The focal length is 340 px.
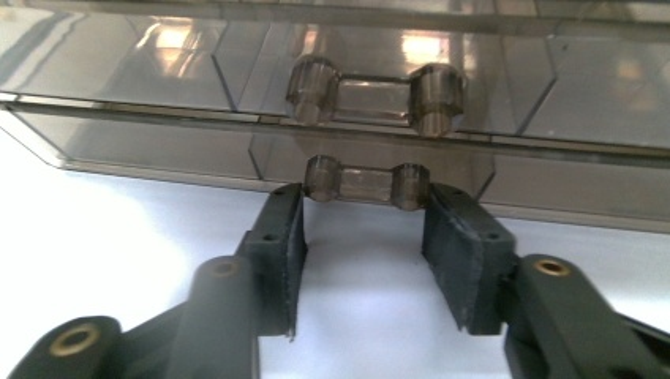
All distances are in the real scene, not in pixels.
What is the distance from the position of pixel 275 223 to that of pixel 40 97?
2.61 inches

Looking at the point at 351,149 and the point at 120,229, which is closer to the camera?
the point at 351,149

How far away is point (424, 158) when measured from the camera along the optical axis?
3.19 inches

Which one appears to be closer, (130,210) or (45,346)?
(45,346)

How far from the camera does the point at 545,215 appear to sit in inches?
4.13

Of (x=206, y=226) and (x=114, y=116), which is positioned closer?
(x=114, y=116)

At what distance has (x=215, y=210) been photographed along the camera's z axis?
11.5 cm

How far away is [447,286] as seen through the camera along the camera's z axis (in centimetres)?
7.9

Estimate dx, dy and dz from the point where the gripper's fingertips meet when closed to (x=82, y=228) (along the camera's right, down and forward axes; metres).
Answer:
(-0.094, 0.007, 0.003)

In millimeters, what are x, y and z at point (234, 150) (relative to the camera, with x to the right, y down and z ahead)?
(-26, -10, 89)

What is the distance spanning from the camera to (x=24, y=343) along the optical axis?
96 mm

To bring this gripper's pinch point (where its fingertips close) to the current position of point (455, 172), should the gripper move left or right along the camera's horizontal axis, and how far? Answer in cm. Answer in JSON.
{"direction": "right", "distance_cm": 2.1}

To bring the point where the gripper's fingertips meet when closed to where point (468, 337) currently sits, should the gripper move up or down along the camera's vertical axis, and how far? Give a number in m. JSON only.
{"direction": "down", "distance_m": 0.035}

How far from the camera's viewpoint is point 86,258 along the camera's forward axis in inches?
4.34

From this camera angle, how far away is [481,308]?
0.07 meters

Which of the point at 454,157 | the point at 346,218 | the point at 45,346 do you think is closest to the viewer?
the point at 45,346

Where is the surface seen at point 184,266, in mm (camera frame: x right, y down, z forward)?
(-47, 24, 108)

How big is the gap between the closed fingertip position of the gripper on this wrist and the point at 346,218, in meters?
0.006

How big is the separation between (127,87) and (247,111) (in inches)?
1.04

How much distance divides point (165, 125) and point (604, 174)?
104mm

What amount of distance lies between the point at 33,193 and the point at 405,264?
0.437ft

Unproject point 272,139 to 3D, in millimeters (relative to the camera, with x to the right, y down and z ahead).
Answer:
(-15, -12, 82)

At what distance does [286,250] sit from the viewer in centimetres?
6.7

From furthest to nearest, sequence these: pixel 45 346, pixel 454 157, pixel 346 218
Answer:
1. pixel 346 218
2. pixel 454 157
3. pixel 45 346

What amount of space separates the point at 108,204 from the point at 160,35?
83 mm

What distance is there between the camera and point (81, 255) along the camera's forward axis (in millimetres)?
111

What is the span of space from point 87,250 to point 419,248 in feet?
0.35
